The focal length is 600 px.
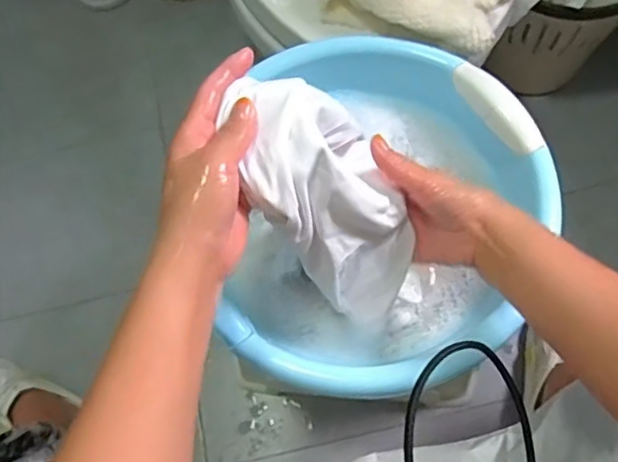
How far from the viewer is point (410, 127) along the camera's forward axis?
2.079 ft

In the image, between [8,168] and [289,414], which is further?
[8,168]

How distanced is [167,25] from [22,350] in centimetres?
66.4

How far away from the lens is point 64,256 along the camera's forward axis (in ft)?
3.523

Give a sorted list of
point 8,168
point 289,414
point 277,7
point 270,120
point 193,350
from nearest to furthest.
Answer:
point 193,350 < point 270,120 < point 277,7 < point 289,414 < point 8,168

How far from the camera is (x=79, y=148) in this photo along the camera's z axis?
1.099 metres

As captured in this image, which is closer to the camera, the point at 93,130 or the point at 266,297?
the point at 266,297

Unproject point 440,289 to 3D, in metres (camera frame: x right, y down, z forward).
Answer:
(0.127, 0.056, 0.581)

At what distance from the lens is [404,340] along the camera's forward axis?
1.829 ft

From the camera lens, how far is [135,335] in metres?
0.333

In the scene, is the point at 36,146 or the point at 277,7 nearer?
the point at 277,7

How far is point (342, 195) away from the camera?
41.6cm

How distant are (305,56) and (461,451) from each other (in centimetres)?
44.1

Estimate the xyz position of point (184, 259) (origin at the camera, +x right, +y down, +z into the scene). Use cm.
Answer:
(-7.2, 1.6, 34.9)

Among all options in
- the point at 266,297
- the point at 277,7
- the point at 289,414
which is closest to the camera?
the point at 266,297

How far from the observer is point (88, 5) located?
1196mm

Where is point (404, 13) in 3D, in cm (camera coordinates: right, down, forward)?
(9.5, -21.6, 58.7)

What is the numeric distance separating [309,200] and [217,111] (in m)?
0.088

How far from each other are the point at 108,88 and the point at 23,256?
351 mm

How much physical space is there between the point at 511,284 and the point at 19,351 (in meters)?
0.891

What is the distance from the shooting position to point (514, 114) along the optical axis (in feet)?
1.831

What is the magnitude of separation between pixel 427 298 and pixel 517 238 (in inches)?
6.57

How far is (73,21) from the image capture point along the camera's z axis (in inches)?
47.01
